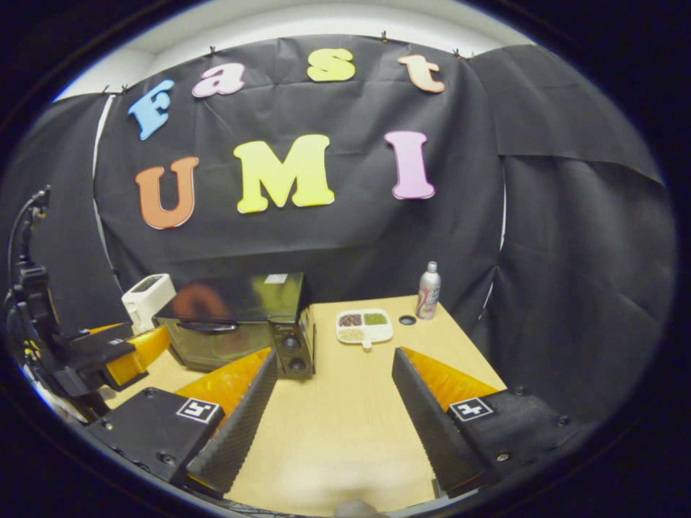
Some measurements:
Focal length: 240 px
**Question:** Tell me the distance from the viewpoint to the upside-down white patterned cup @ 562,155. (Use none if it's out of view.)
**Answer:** none

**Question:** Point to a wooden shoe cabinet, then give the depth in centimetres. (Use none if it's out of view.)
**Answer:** none

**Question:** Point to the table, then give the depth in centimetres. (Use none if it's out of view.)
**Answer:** 336,424, 32.9 centimeters

